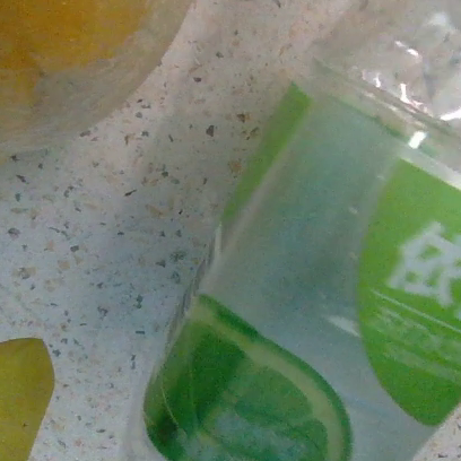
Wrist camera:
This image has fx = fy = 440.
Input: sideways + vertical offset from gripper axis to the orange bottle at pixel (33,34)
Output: 0.037 meters to the left; 0.065 meters up
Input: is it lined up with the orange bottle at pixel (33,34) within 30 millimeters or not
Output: no
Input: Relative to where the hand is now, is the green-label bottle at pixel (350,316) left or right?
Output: right
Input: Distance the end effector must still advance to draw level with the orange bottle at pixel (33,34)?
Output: about 0.006 meters
